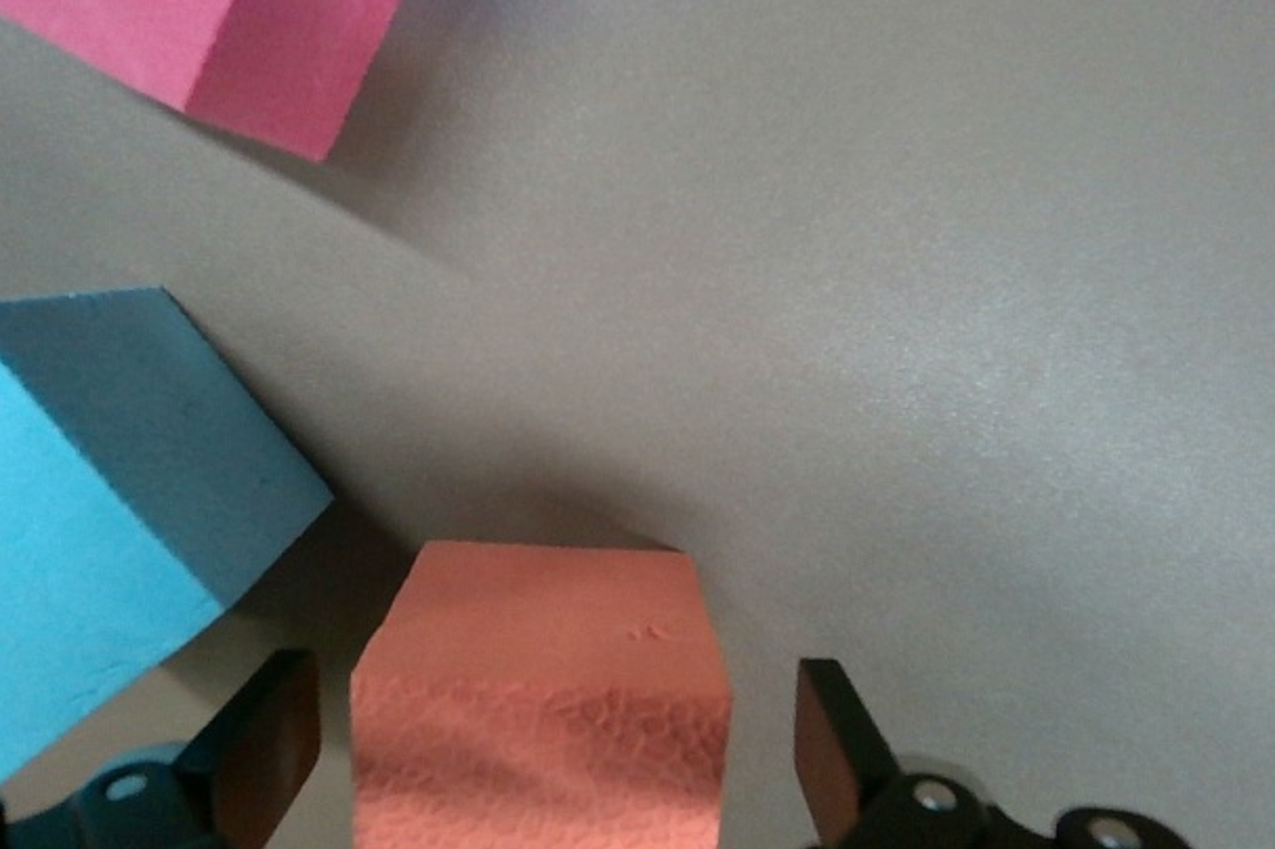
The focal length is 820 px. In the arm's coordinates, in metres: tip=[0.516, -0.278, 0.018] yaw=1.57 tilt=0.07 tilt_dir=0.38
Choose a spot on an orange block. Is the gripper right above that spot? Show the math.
Orange block: pixel (542, 721)
Where the gripper would land: (558, 699)
Gap right in the image ≈ 0.000 m
Gap up in the image ≈ 0.016 m (measured in the arm's xy plane; from this camera angle, the point appears below the landing spot)
Image right, in the arm's axes = (cos(yaw), sin(yaw)) = (cos(1.57), sin(1.57)) = (0.001, 1.000)
Image up, in the arm's axes = (-sin(yaw), cos(yaw)) = (-1.000, 0.001)
Move = gap right * image right + gap up * image up = 0.000 * (0.001, 1.000) + 0.016 * (-1.000, 0.001) = (-0.016, 0.000) m
Target = tip + move = (0.516, -0.278) + (-0.016, 0.000) = (0.500, -0.278) m
Length of the move = sqrt((-0.016)^2 + 0.000^2) = 0.016 m
Lined up (within 0.02 m)? 0.016 < 0.02, so yes
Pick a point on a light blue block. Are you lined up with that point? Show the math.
Light blue block: pixel (89, 511)
Where the gripper would land: (558, 699)
Gap right in the image ≈ -0.068 m
Gap up in the image ≈ 0.051 m
Image right, in the arm's axes = (cos(yaw), sin(yaw)) = (cos(1.57), sin(1.57)) = (0.001, 1.000)
Image up, in the arm's axes = (-sin(yaw), cos(yaw)) = (-1.000, 0.001)
Move = gap right * image right + gap up * image up = -0.068 * (0.001, 1.000) + 0.051 * (-1.000, 0.001) = (-0.051, -0.068) m
Target = tip + move = (0.516, -0.278) + (-0.051, -0.068) = (0.465, -0.346) m
Length of the move = sqrt((-0.051)^2 + (-0.068)^2) = 0.085 m
Lined up (within 0.02 m)? 0.085 >= 0.02, so no
